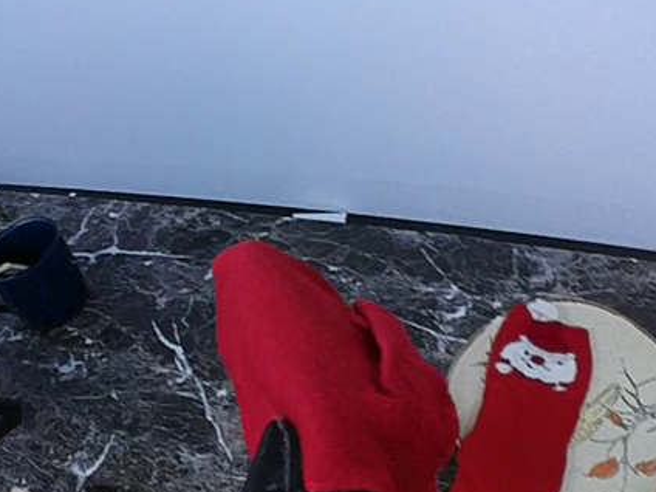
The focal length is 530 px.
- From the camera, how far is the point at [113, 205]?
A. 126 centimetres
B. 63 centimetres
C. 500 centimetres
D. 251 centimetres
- B
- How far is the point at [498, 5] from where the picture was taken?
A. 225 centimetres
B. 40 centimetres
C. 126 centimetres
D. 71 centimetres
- B
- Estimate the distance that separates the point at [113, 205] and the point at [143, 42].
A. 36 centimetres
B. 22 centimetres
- B
